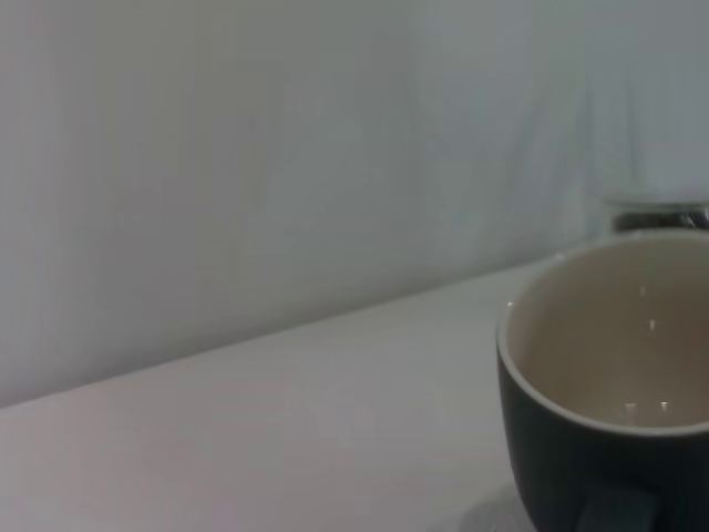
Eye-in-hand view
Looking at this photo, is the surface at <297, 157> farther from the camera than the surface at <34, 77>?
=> Yes.
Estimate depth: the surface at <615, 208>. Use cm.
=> 53.4 cm.
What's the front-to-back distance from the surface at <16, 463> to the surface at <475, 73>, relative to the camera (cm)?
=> 17.4 cm.
